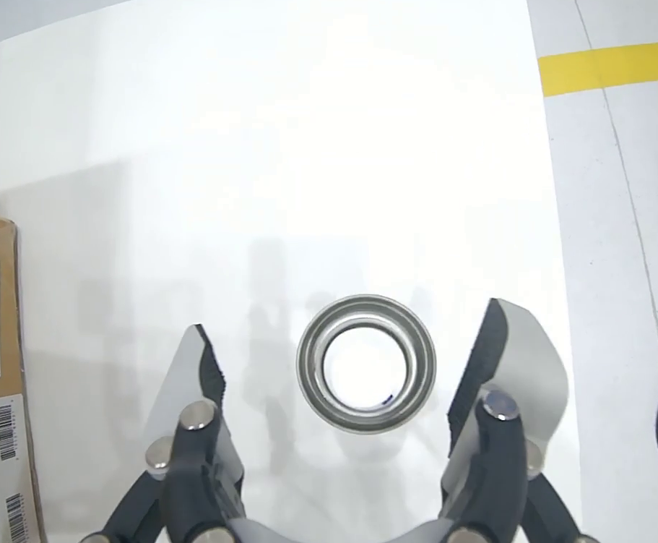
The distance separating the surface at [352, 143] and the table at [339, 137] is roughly 0.4 in.
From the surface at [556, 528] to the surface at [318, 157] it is 7.9 in.
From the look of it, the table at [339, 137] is 8.4 in from the camera.
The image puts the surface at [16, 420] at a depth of 8.7 in.
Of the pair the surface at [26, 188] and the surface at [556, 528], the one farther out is the surface at [26, 188].
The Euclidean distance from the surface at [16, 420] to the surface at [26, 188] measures 5.9 in.
